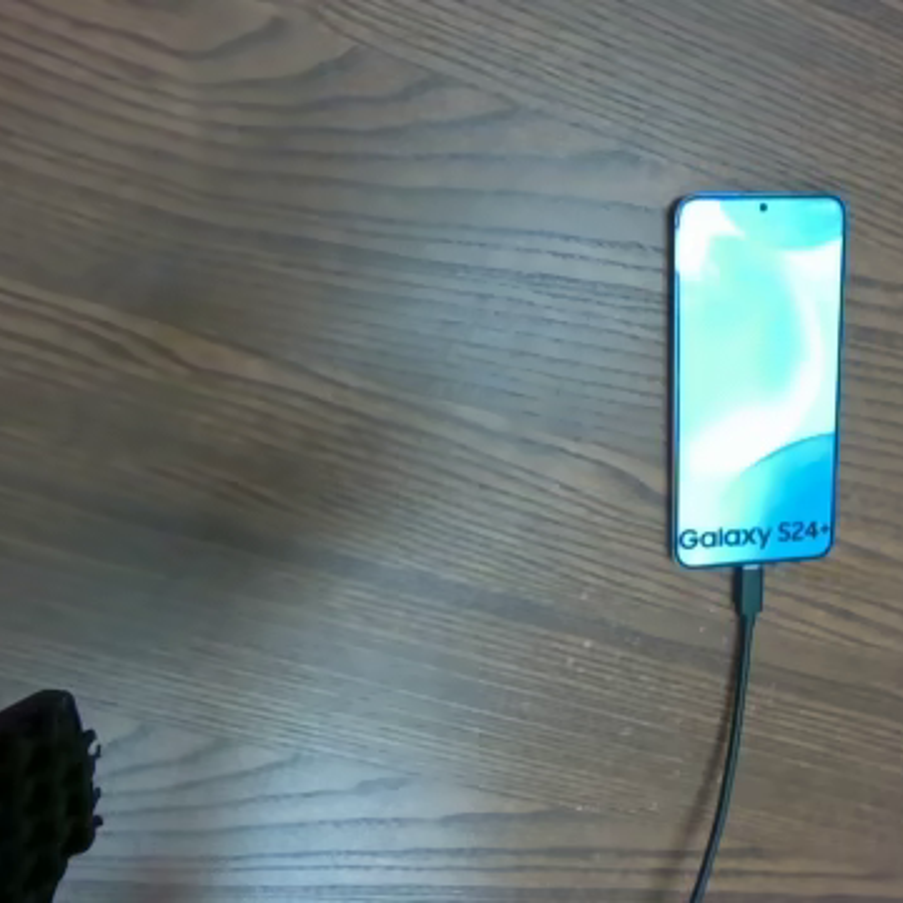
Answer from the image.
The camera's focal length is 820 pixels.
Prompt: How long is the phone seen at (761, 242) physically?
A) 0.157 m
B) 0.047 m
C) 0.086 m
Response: A

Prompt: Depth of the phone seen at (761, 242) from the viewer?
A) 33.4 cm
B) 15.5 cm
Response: A

